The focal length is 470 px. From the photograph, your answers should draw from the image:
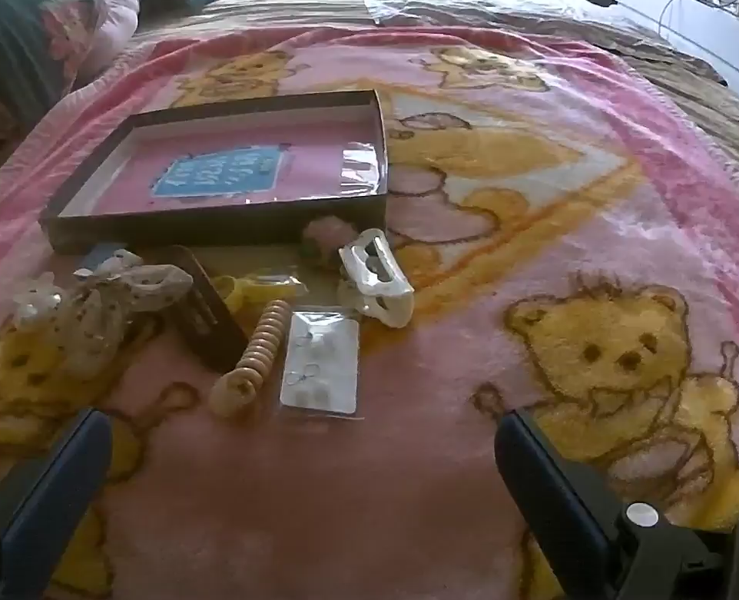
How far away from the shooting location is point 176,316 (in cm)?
27.3

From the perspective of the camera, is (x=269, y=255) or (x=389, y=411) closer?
(x=389, y=411)

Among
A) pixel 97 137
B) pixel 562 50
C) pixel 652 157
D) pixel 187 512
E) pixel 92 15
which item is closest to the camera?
pixel 187 512

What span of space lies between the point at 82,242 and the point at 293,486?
0.916ft

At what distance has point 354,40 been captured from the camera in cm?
74.1

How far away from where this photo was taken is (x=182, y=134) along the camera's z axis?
50.2 centimetres

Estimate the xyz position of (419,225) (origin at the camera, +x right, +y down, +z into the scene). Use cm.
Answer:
(4.1, -5.9, 37.6)

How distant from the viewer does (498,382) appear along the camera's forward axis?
0.855 feet

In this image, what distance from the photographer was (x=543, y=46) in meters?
0.746

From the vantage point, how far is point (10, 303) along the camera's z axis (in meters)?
0.309

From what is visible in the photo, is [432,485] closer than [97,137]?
Yes

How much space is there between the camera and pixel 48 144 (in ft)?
1.730

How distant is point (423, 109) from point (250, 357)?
1.336ft

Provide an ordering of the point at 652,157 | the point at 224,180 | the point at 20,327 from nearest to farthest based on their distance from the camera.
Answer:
the point at 20,327 < the point at 224,180 < the point at 652,157

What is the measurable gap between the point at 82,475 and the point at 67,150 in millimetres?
596

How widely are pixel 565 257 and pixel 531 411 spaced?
0.475 ft

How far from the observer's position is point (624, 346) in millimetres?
276

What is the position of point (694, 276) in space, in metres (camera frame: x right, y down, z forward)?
(0.274, -0.016, 0.327)

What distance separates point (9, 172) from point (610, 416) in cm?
69.5

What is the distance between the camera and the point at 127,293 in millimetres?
259

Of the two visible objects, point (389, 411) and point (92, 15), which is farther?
point (92, 15)

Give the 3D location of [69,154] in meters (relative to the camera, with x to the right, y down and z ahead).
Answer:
(-0.390, -0.193, 0.509)

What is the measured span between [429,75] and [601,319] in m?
0.470
